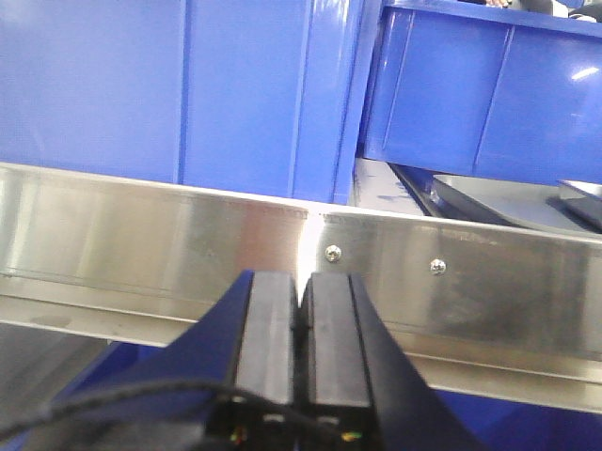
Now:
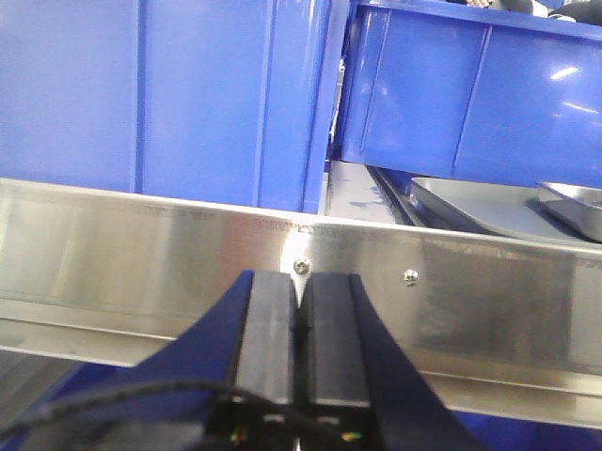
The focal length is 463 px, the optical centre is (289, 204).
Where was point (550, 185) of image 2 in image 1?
[572, 183]
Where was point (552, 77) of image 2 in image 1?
[574, 77]
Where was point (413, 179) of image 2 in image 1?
[435, 176]
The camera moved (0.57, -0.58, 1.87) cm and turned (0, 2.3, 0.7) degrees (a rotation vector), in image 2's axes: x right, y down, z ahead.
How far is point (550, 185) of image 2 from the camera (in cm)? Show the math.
In image 1: (572, 183)
Lens distortion: small
Corrected for the turn = (572, 183) rotated by (0, -2.3, -0.7) degrees = (547, 180)
Shift in y = 180 - 185 = -5 px, too small to triangulate
Estimated depth ≈ 46.4 cm
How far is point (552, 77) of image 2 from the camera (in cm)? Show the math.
In image 1: (574, 77)
Lens distortion: small
Corrected for the turn = (574, 77) rotated by (0, -2.3, -0.7) degrees = (547, 77)
Shift in x = 547 - 552 = -5 px, too small to triangulate
Estimated depth ≈ 50.3 cm
